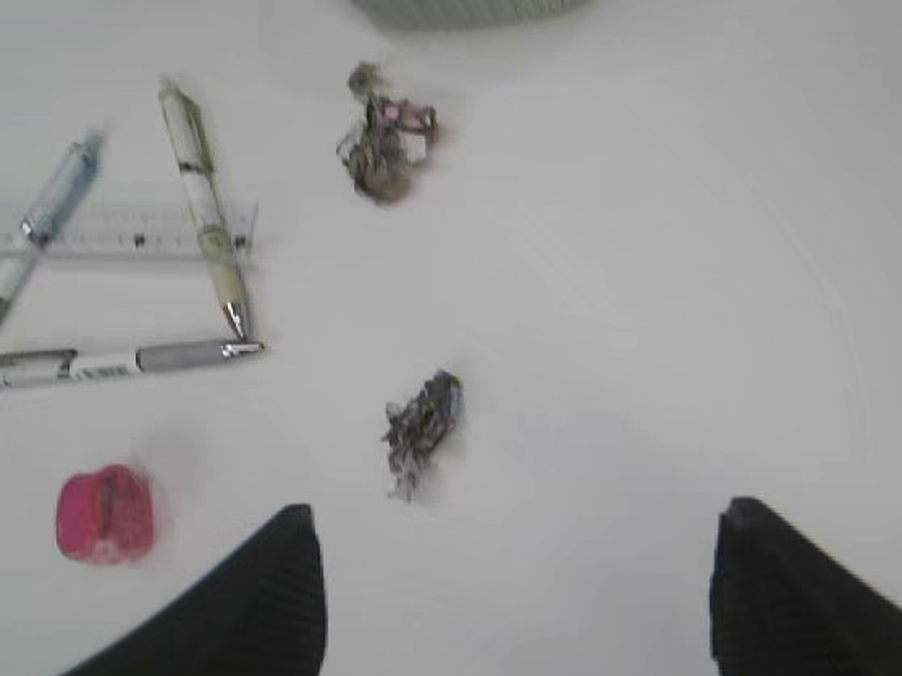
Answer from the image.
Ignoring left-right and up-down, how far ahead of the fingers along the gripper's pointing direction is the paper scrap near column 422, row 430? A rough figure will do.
178 millimetres from the fingertips.
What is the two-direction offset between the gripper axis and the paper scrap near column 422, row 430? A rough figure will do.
The gripper should go 33 millimetres left and 85 millimetres down.
